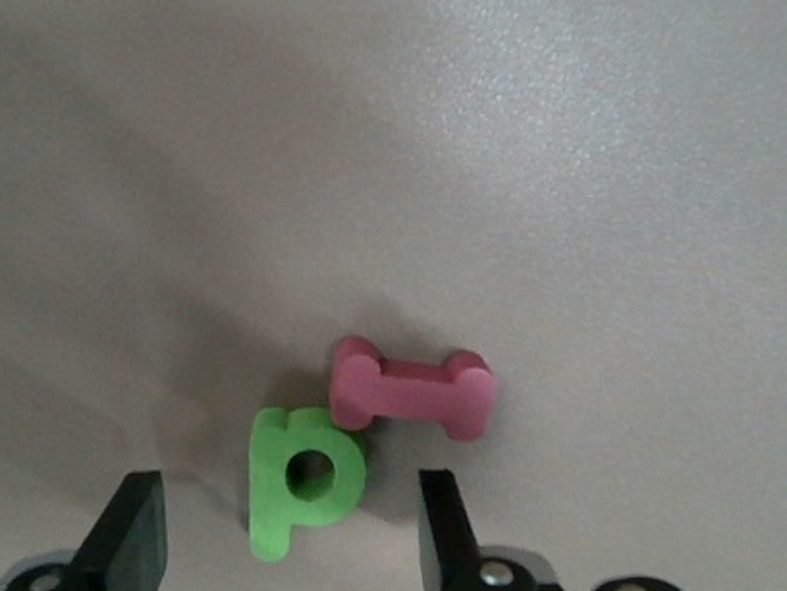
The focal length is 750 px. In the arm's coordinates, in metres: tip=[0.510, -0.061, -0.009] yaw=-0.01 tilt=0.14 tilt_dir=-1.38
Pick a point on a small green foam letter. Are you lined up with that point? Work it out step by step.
Small green foam letter: pixel (303, 483)
Going straight down, the gripper lands at: (290, 504)
Gap right in the image ≈ 0.004 m
Gap up in the image ≈ 0.008 m
Image right, in the arm's axes = (cos(yaw), sin(yaw)) = (cos(-0.01), sin(-0.01)) = (1.000, -0.010)
Image up, in the arm's axes = (-sin(yaw), cos(yaw)) = (0.010, 1.000)
Move = gap right · image right + gap up · image up = 0.004 · (1.000, -0.010) + 0.008 · (0.010, 1.000) = (0.004, 0.008) m
Goal = tip + move = (0.510, -0.061) + (0.004, 0.008) = (0.514, -0.053) m
Distance to move = √(0.004² + 0.008²) = 0.009 m
Lined up (within 0.02 m)? 0.009 < 0.02, so yes
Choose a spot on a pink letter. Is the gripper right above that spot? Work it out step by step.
Pink letter: pixel (413, 387)
Going straight down, the gripper lands at: (290, 504)
Gap right in the image ≈ 0.026 m
Gap up in the image ≈ 0.032 m
Image right, in the arm's axes = (cos(yaw), sin(yaw)) = (cos(-0.01), sin(-0.01)) = (1.000, -0.010)
Image up, in the arm's axes = (-sin(yaw), cos(yaw)) = (0.010, 1.000)
Move = gap right · image right + gap up · image up = 0.026 · (1.000, -0.010) + 0.032 · (0.010, 1.000) = (0.026, 0.032) m
Goal = tip + move = (0.510, -0.061) + (0.026, 0.032) = (0.536, -0.029) m
Distance to move = √(0.026² + 0.032²) = 0.041 m
Lined up (within 0.02 m)? 0.041 ≥ 0.02, so no
